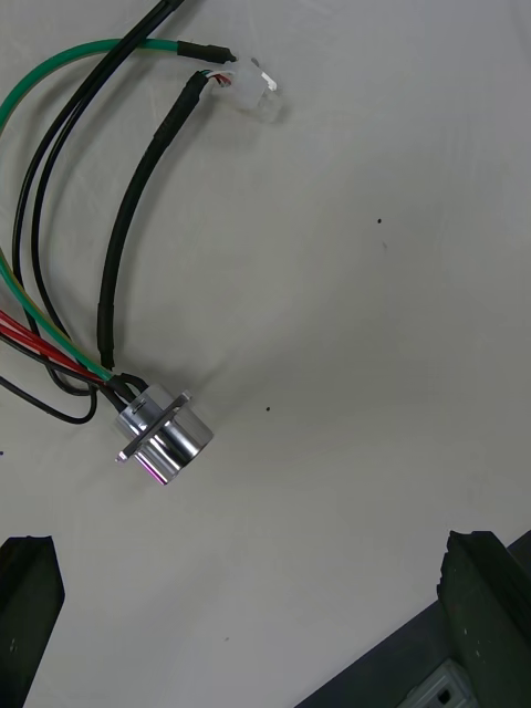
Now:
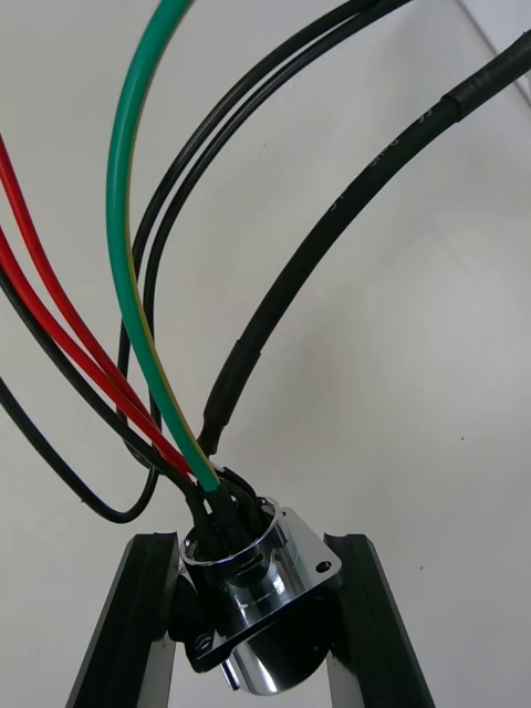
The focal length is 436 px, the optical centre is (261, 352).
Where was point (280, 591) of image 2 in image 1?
moved
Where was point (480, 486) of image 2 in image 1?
[383, 285]
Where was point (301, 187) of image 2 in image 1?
out of view
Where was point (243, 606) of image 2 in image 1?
moved
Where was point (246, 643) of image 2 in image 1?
moved
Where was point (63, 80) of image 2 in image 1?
out of view
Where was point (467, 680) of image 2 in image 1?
[299, 552]
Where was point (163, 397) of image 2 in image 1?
on the gripper
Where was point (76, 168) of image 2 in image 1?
out of view
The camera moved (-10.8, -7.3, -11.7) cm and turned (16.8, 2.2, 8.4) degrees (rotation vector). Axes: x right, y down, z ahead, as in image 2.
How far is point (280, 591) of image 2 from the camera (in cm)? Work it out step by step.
Same point in image 1: it moved, so can't triangulate
Depth ≈ 8.3 cm
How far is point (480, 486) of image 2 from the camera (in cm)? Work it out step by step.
Same point in image 1: (383, 285)
Lens distortion: small
Without the rotation = (383, 285) rotated by (-16.8, -2.2, -8.4) degrees = (363, 398)
Shift in x = 363 − 480 = -117 px
Pixels from centre = 363 − 261 = 102 px
Depth = (focal length × move right − pixels from centre × move ahead) / shift = (436 × (-10.8) − 102 × (-11.7)) / (-117) = (-4708.8 − (-1193.4)) / (-117) = -3515.4 / (-117) = 30.0 cm
